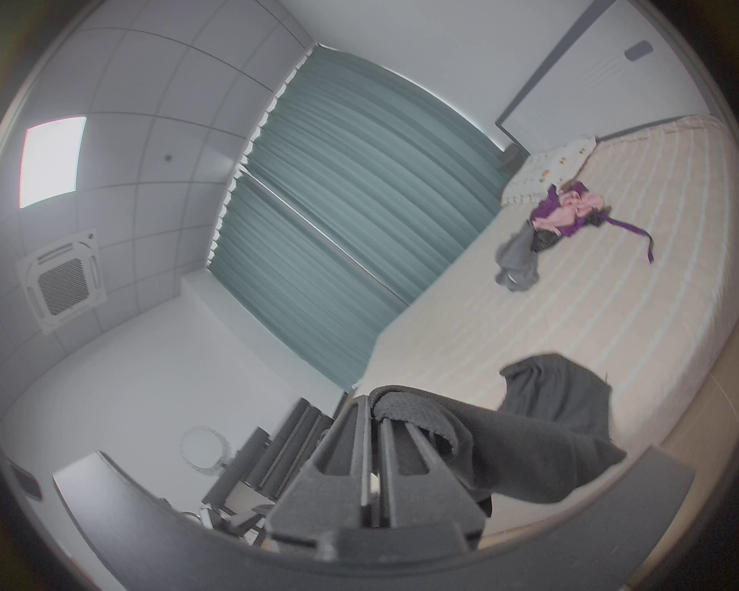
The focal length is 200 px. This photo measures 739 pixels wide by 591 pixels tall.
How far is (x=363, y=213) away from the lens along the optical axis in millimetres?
1815

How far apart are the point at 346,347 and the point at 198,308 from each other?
86.30 inches

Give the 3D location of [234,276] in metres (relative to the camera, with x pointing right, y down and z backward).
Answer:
(-1.899, -0.271, -2.497)

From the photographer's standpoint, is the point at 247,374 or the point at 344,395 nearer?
the point at 247,374

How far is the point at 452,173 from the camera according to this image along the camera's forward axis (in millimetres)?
1505

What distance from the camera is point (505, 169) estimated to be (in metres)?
1.359

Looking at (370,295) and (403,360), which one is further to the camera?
(370,295)

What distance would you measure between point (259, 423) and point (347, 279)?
80.46 inches

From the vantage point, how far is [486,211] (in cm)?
154.8

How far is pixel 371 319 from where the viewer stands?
222.1 cm

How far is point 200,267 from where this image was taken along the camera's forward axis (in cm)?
246.5

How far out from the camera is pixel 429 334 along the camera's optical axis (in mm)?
970

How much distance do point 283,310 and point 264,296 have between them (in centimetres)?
33.7

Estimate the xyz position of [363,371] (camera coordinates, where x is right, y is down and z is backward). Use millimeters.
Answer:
(-72, 1004, -2546)

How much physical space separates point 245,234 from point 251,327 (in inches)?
49.44

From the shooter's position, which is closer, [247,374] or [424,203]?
[424,203]

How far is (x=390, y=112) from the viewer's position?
55.20 inches

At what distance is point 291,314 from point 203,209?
1.749 metres

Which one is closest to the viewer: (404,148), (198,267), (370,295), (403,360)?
(403,360)

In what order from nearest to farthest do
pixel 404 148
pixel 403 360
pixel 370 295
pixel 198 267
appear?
1. pixel 403 360
2. pixel 404 148
3. pixel 370 295
4. pixel 198 267

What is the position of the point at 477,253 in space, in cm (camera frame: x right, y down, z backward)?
(68.0, -26.6, -113.9)

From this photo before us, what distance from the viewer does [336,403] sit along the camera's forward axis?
2573 mm

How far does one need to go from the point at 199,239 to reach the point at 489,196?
340.8 centimetres
